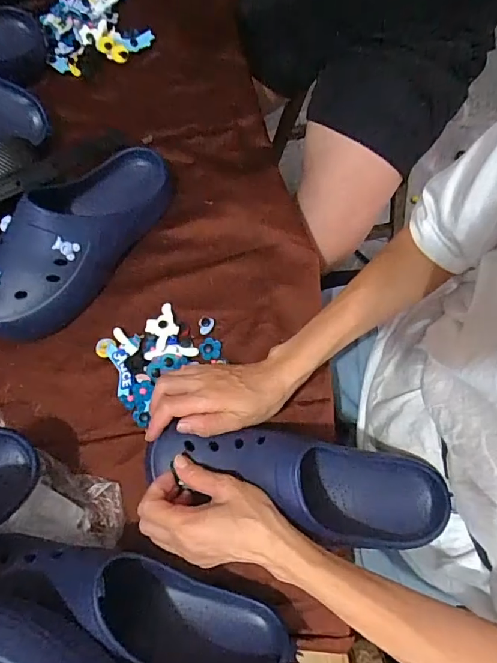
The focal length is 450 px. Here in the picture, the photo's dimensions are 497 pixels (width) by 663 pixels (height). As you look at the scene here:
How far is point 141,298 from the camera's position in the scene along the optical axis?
54.2 centimetres

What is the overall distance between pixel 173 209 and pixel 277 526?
15.82 inches

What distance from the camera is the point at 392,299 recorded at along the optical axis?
0.433 m

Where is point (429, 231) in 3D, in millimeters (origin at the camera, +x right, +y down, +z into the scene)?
(170, -94, 419)

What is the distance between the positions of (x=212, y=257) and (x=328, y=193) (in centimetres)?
20.2

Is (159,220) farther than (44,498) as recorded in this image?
Yes

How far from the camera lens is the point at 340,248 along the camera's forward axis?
672 mm

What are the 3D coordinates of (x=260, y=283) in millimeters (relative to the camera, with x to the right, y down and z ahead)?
(15, -58, 540)

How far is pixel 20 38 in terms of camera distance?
64.8 cm

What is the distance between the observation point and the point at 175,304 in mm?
534

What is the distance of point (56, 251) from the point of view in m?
0.490

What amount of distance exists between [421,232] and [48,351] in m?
0.436

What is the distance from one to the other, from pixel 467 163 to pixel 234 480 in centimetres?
32.8

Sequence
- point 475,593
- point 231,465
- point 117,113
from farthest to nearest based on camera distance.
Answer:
point 117,113, point 475,593, point 231,465

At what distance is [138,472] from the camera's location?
484 millimetres

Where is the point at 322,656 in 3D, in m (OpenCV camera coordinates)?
(0.069, 0.303, 0.417)

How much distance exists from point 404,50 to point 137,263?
1.671 ft

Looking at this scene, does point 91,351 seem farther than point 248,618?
Yes

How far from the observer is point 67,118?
642 mm

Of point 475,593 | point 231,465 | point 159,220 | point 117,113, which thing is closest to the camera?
point 231,465

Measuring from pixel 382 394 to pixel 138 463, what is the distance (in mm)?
289

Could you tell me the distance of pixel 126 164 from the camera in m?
0.578

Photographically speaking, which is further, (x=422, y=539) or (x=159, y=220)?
(x=159, y=220)
